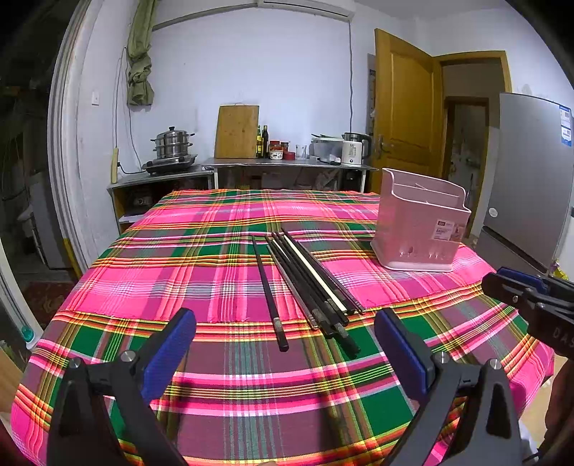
How far into the scene is the surface at column 200, row 338, counting from the camera in meters? -> 0.188 m.
As seen in the photo, which lies farther from the camera: the surface at column 428, row 125 or the surface at column 120, row 255? -> The surface at column 428, row 125.
Estimate depth: the surface at column 188, row 118. I need it in meters. -> 1.392 m.
What is the depth value of the surface at column 380, row 207 in meters? -> 0.345 m.
Distance of the surface at column 405, row 213 from the lens in meters? -> 0.270 m.
distance camera the surface at column 420, row 210
I need it in meters. -> 0.263 m.
Estimate, in the real 3D scene, the distance from the surface at column 380, row 207 to the surface at column 188, row 118. I need it in meters. -> 1.669 m.
